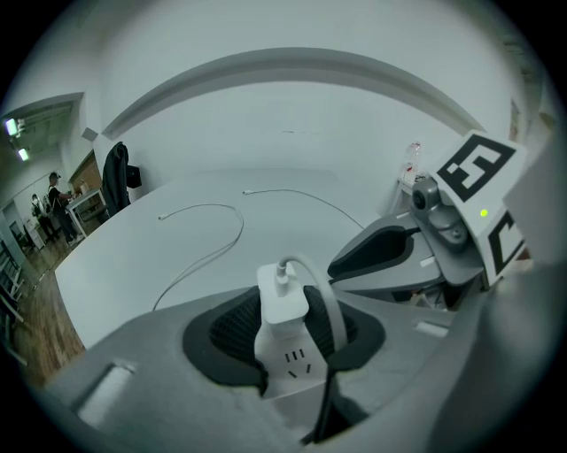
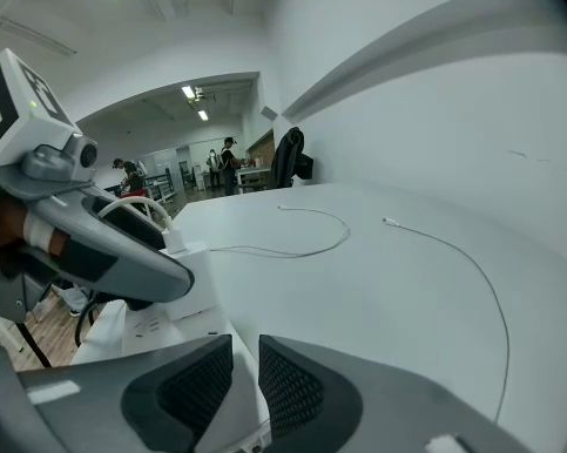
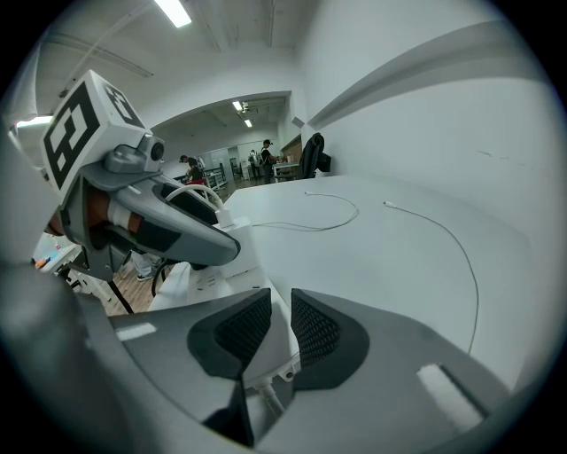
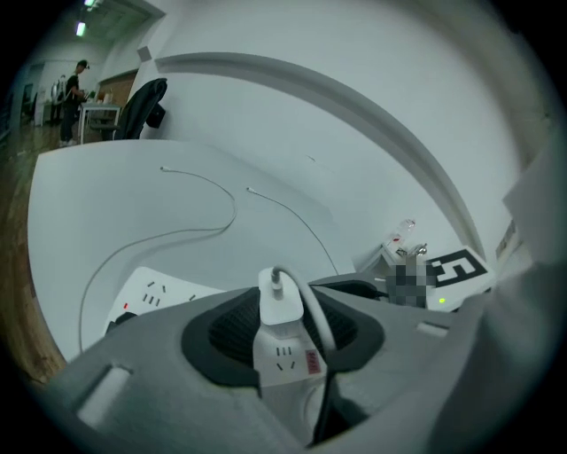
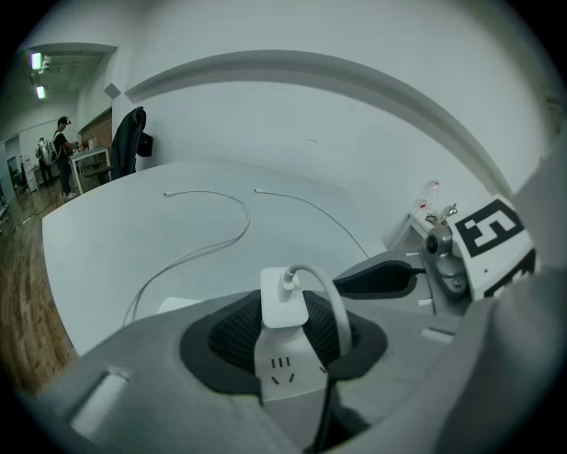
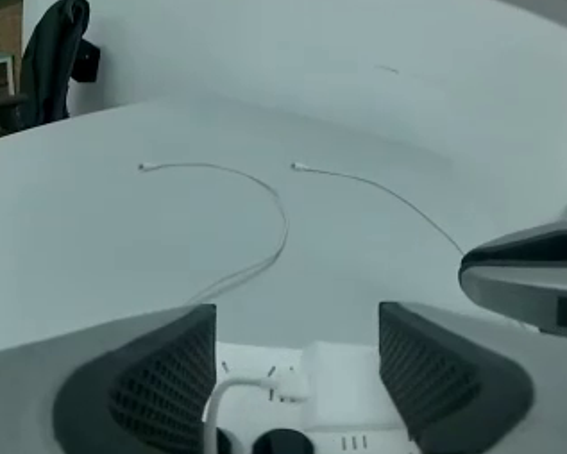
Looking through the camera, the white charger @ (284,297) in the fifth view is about nine centimetres away.
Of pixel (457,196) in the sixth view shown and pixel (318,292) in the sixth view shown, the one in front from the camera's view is pixel (318,292) in the sixth view shown.
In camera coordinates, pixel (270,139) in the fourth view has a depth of ninety-one centimetres.
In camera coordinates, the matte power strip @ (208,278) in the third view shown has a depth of sixteen centimetres.
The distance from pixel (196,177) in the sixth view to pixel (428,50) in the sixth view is ninety centimetres.
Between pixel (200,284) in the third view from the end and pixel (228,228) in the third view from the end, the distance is thirteen centimetres.
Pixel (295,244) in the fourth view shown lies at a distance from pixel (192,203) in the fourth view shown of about twenty-six centimetres.
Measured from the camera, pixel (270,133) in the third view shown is five hundred six centimetres away.
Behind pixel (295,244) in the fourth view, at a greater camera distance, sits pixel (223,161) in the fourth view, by thirty-one centimetres.
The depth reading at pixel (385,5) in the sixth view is seventy-two centimetres.
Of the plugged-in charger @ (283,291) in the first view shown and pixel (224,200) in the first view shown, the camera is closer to the plugged-in charger @ (283,291) in the first view shown.
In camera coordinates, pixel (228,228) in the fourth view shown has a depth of twenty-six centimetres.
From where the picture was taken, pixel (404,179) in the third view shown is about seventy-two centimetres away.
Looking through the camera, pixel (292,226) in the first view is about thirty centimetres away.
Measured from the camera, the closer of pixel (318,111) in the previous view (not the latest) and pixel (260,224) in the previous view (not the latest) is pixel (260,224) in the previous view (not the latest).
